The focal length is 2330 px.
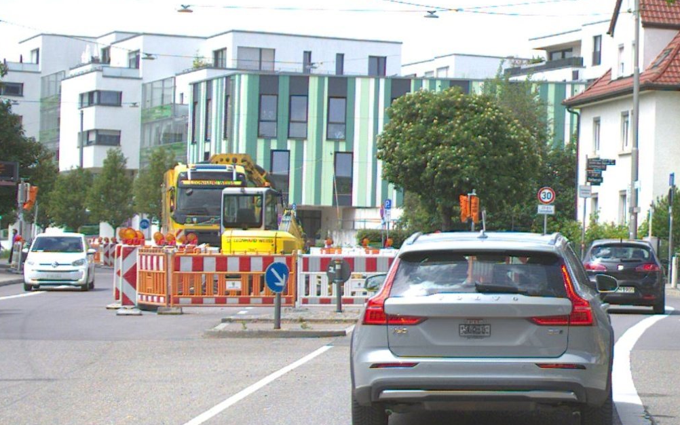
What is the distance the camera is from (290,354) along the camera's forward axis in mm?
26461

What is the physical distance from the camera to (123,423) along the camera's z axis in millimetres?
17586

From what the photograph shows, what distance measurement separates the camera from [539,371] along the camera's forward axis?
50.0ft

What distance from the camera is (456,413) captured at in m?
15.7

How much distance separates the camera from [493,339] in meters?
15.4

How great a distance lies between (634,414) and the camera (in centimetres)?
1874

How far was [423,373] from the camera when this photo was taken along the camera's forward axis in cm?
1535
